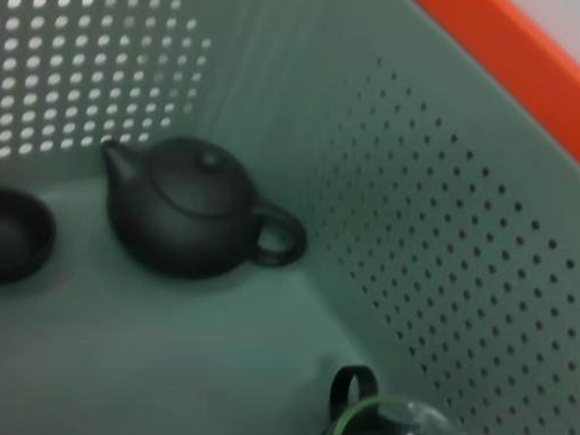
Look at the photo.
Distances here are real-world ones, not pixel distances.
[request] What's the spatial distance between the spot at pixel (50, 119) and the spot at pixel (462, 366)?
[reply] Somewhere around 22.4 cm.
[request] Estimate the real-world distance between the spot at pixel (268, 86) and the spot at pixel (189, 379).
[reply] Approximately 15.4 cm.
[request] What is the direct line distance between the spot at pixel (519, 67) and the spot at pixel (38, 185)?
[reply] About 23.7 cm.
[request] How far back from the lens is the spot at pixel (268, 86)?
[reply] 36.8 cm or so.
